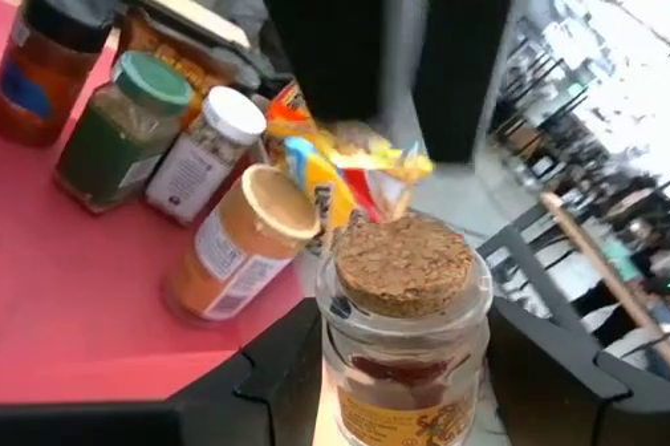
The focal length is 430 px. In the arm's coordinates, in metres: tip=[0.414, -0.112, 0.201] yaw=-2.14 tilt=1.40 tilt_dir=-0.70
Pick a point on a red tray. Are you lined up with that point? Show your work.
Red tray: pixel (53, 319)
Going straight down, the gripper lands at: (402, 313)
Gap right in the image ≈ -0.085 m
Gap up in the image ≈ 0.095 m
Image right, in the arm's axes = (cos(yaw), sin(yaw)) = (cos(-2.14), sin(-2.14)) = (-0.539, -0.842)
Image up, in the arm's axes = (-sin(yaw), cos(yaw)) = (0.842, -0.539)
Move = gap right · image right + gap up · image up = -0.085 · (-0.539, -0.842) + 0.095 · (0.842, -0.539) = (0.126, 0.020) m
New position = tip + move = (0.414, -0.112) + (0.126, 0.020) = (0.540, -0.092) m
Length of the move = √(0.126² + 0.020²) = 0.128 m
Lined up (within 0.02 m)? 0.128 ≥ 0.02, so no
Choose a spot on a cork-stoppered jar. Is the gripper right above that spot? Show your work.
Cork-stoppered jar: pixel (406, 337)
Going straight down, the gripper lands at: (402, 313)
Gap right in the image ≈ -0.010 m
Gap up in the image ≈ -0.022 m
Image right, in the arm's axes = (cos(yaw), sin(yaw)) = (cos(-2.14), sin(-2.14)) = (-0.539, -0.842)
Image up, in the arm's axes = (-sin(yaw), cos(yaw)) = (0.842, -0.539)
Move = gap right · image right + gap up · image up = -0.010 · (-0.539, -0.842) + (-0.022) · (0.842, -0.539) = (-0.013, 0.020) m
New position = tip + move = (0.414, -0.112) + (-0.013, 0.020) = (0.401, -0.092) m
Length of the move = √((-0.013)² + 0.020²) = 0.024 m
Lined up (within 0.02 m)? 0.024 ≥ 0.02, so no
